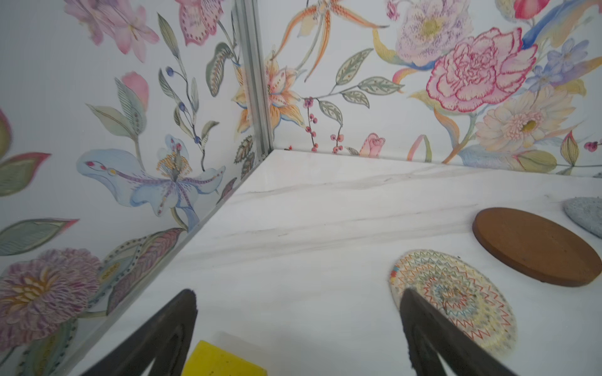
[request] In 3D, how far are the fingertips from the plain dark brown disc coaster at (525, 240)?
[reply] about 31.4 centimeters
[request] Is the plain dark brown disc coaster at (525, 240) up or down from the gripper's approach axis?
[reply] down
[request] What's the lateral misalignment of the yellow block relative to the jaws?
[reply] left by 6.5 centimeters
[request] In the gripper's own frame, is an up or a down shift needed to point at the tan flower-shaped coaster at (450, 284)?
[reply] down
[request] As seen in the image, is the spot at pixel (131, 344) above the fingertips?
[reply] no
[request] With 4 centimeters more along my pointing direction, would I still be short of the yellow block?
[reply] no
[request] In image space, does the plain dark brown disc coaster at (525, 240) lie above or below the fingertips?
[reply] above
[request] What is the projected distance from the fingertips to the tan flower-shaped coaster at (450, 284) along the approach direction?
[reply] about 8.9 centimeters
